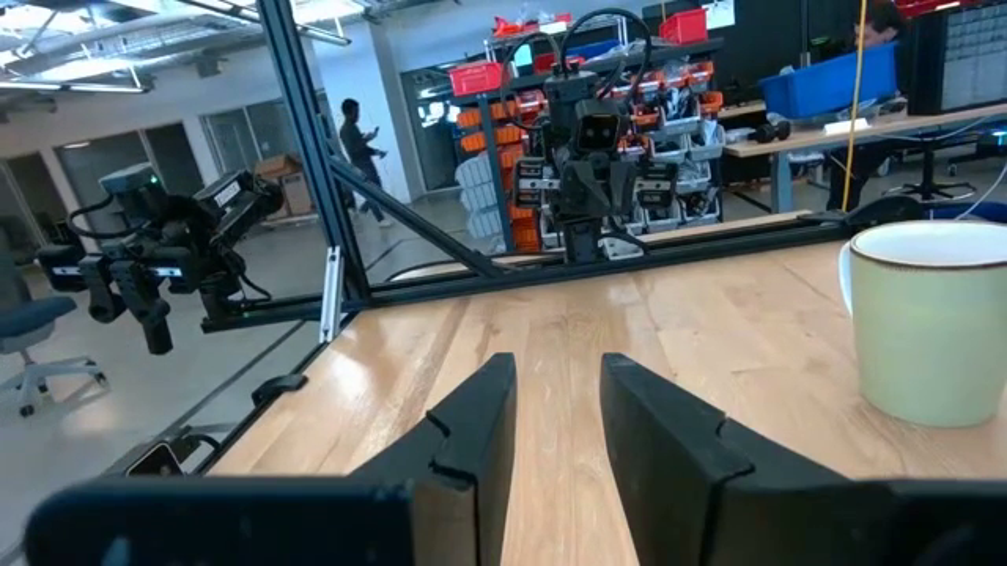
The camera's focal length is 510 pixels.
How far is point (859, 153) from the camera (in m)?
2.039
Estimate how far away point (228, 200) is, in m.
0.713
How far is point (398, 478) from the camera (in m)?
0.058
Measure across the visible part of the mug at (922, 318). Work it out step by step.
Real size ≈ 13.6 cm
Edges: (922, 222), (922, 423)
Size in the image = 423 - 222 = 201 px
